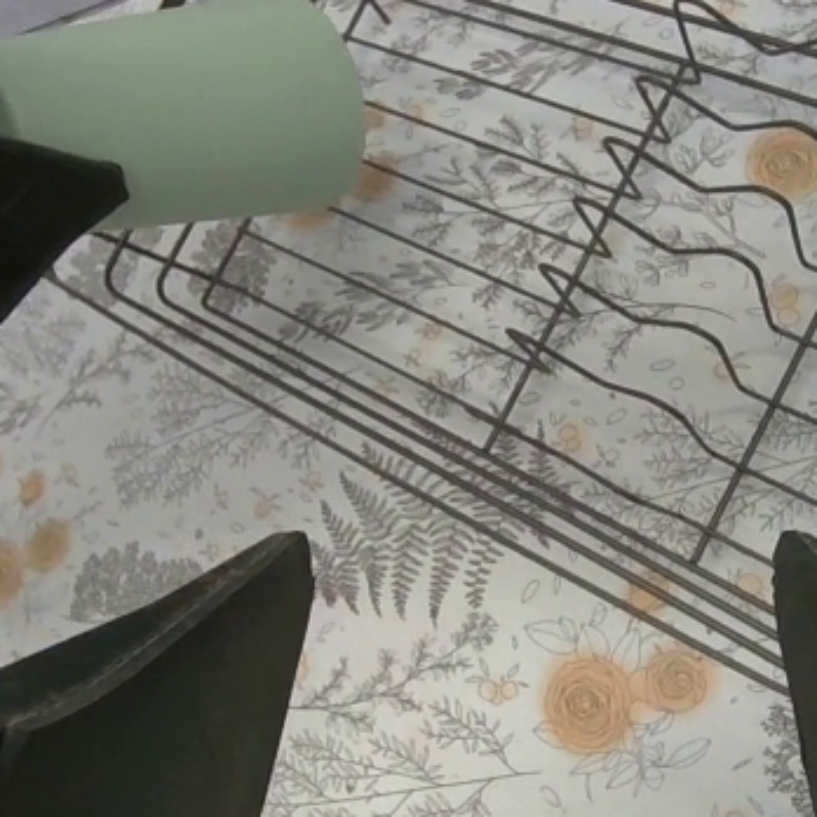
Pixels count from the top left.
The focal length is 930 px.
<question>If the gripper moved sideways into the pale green cup, which side of the gripper, right or left, would trail behind the contact, as the camera sees it?</question>
<answer>right</answer>
<question>Which way should the camera pan to bring the pale green cup to the centre of the view, left or right?</question>
<answer>left</answer>
